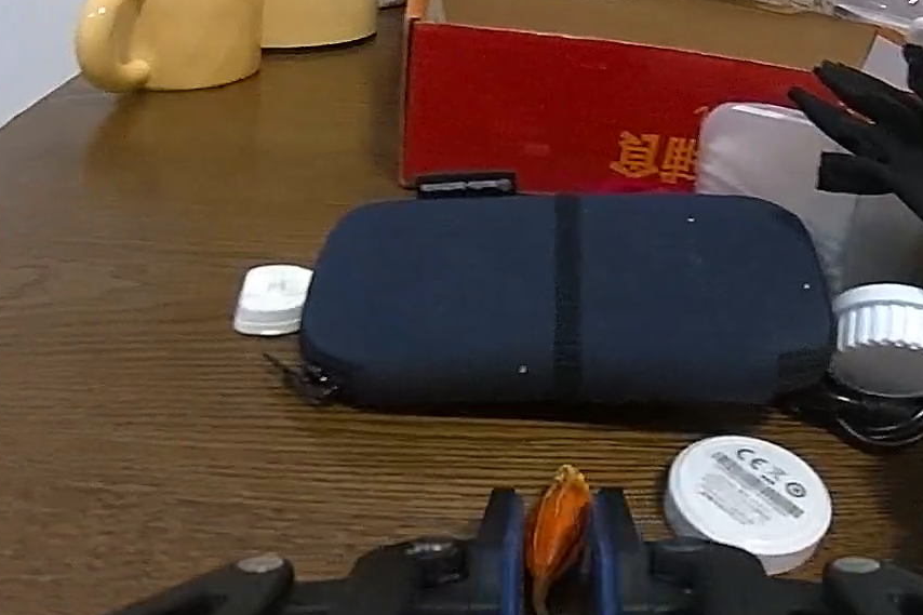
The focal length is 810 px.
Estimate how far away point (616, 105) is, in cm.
31.3
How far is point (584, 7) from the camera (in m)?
0.504
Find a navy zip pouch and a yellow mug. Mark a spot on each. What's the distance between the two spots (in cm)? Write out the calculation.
Navy zip pouch: pixel (636, 296), depth ≈ 19.9 cm
Yellow mug: pixel (178, 14), depth ≈ 39.1 cm
Difference across the image ≈ 28.3 cm
Depth difference = 39.1 - 19.9 = 19.2 cm
Distance = √(difference across the image² + depth difference²) = √(28.3² + 19.2²) = 34.2 cm
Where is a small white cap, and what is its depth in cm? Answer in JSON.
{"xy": [269, 306], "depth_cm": 22.5}
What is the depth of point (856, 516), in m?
0.193
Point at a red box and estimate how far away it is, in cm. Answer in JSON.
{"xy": [557, 82], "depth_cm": 30.5}
